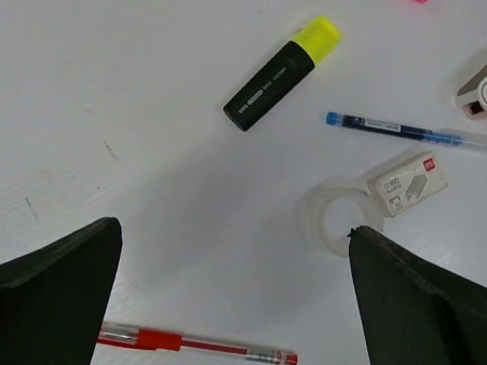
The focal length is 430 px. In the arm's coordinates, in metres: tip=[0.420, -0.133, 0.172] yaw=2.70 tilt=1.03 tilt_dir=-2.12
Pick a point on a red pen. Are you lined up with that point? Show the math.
Red pen: pixel (195, 345)
Going straight down, the gripper lands at: (202, 237)
Offset right in the image ~ -0.003 m
Offset up in the image ~ -0.073 m
Image right, in the arm's axes = (cos(yaw), sin(yaw)) = (cos(2.70), sin(2.70)) = (-0.904, 0.427)
Image up, in the arm's axes = (-sin(yaw), cos(yaw)) = (-0.427, -0.904)
Move = offset right * image right + offset up * image up = -0.003 * (-0.904, 0.427) + (-0.073) * (-0.427, -0.904) = (0.034, 0.065) m
Goal = tip + move = (0.420, -0.133) + (0.034, 0.065) = (0.454, -0.068) m
Length of the move = sqrt(0.034**2 + 0.065**2) = 0.073 m
Lined up (within 0.02 m)? 0.073 >= 0.02, so no
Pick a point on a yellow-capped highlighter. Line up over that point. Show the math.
Yellow-capped highlighter: pixel (282, 72)
Going straight down, the gripper lands at: (202, 237)
Offset right in the image ~ 0.053 m
Offset up in the image ~ 0.119 m
Image right, in the arm's axes = (cos(yaw), sin(yaw)) = (cos(2.70), sin(2.70)) = (-0.904, 0.427)
Image up, in the arm's axes = (-sin(yaw), cos(yaw)) = (-0.427, -0.904)
Move = offset right * image right + offset up * image up = 0.053 * (-0.904, 0.427) + 0.119 * (-0.427, -0.904) = (-0.099, -0.085) m
Goal = tip + move = (0.420, -0.133) + (-0.099, -0.085) = (0.321, -0.218) m
Length of the move = sqrt((-0.099)**2 + (-0.085)**2) = 0.130 m
Lined up before the move (within 0.02 m)? 0.130 >= 0.02, so no
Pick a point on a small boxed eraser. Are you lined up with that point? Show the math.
Small boxed eraser: pixel (406, 184)
Going straight down, the gripper lands at: (202, 237)
Offset right in the image ~ 0.150 m
Offset up in the image ~ 0.042 m
Image right, in the arm's axes = (cos(yaw), sin(yaw)) = (cos(2.70), sin(2.70)) = (-0.904, 0.427)
Image up, in the arm's axes = (-sin(yaw), cos(yaw)) = (-0.427, -0.904)
Move = offset right * image right + offset up * image up = 0.150 * (-0.904, 0.427) + 0.042 * (-0.427, -0.904) = (-0.154, 0.026) m
Goal = tip + move = (0.420, -0.133) + (-0.154, 0.026) = (0.266, -0.107) m
Length of the move = sqrt((-0.154)**2 + 0.026**2) = 0.156 m
Lined up (within 0.02 m)? 0.156 >= 0.02, so no
